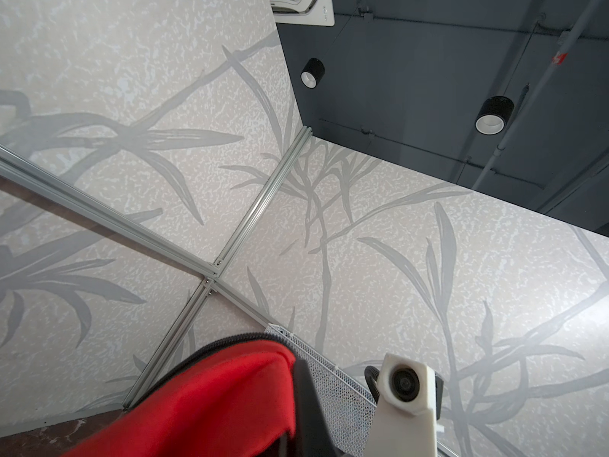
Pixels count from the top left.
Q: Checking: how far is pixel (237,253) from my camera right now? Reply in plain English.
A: The camera is separated from pixel (237,253) by 81.2 centimeters.
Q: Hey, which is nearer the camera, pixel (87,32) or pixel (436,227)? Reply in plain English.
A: From the camera's viewpoint, the closer of pixel (87,32) and pixel (436,227) is pixel (87,32).
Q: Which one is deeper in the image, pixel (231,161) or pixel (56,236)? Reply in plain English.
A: Depth comparison of pixel (56,236) and pixel (231,161): the farther is pixel (231,161).
